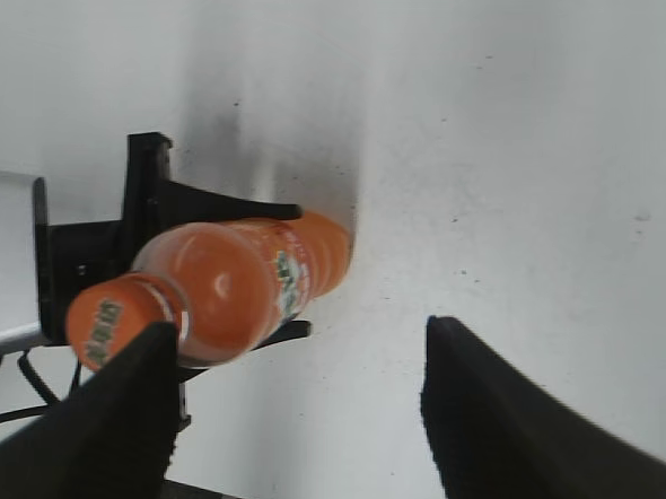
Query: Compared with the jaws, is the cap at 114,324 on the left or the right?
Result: Left
